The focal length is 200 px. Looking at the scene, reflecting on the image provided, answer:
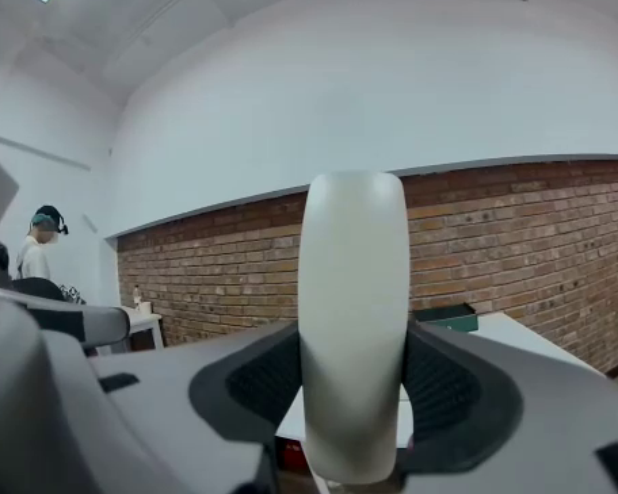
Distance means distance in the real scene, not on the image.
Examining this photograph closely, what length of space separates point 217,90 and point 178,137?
39.7cm

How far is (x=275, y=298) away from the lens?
1101mm

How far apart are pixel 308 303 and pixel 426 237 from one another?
884 mm

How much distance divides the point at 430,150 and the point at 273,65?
99.8 cm

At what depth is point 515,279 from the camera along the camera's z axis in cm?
64.9

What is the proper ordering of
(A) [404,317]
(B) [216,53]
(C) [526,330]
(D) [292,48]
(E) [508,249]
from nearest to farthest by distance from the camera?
(A) [404,317]
(C) [526,330]
(E) [508,249]
(D) [292,48]
(B) [216,53]

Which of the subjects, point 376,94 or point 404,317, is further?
point 376,94

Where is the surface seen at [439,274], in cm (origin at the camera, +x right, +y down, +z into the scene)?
(57.3, 13.4, 79.3)

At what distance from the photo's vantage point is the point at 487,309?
703 millimetres

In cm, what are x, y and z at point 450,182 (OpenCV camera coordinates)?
(64.7, -29.6, 76.8)

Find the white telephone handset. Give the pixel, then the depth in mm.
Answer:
[353,325], 97 mm

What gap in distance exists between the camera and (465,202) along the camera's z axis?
29.28 inches

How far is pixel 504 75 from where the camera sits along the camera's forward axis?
1.621ft

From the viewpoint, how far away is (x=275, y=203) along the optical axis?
1.111 m

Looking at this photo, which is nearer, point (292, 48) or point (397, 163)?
point (397, 163)

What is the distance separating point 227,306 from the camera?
1.231m

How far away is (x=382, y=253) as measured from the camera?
9.8 cm

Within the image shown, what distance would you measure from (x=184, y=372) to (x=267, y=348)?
0.118ft
